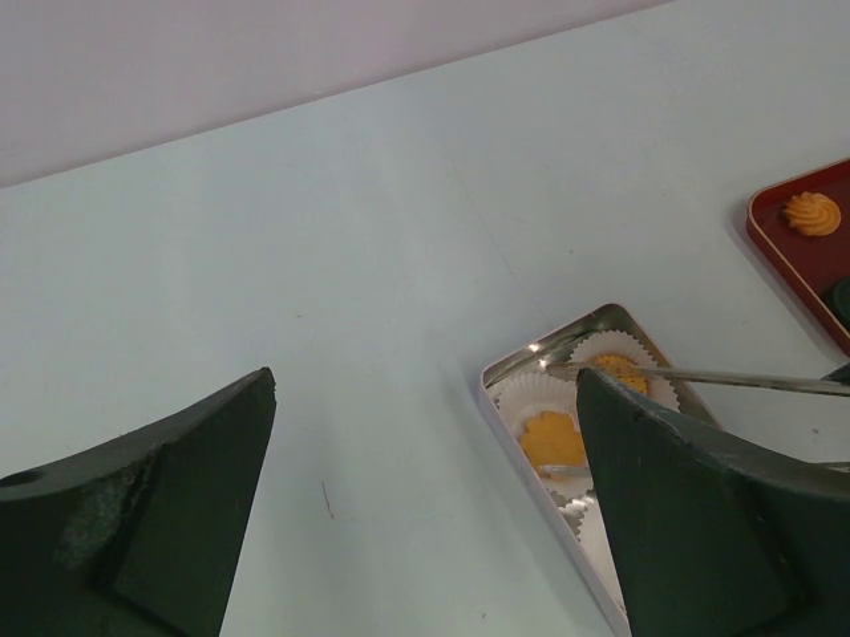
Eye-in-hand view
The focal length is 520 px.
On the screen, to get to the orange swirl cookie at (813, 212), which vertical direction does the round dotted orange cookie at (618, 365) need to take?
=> Up
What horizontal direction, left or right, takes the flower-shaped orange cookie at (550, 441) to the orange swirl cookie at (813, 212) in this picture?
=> Right
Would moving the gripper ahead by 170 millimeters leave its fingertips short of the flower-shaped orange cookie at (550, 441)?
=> No
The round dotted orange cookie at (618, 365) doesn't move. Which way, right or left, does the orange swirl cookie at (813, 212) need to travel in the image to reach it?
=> Left
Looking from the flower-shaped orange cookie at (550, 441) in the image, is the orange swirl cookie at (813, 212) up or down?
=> Up
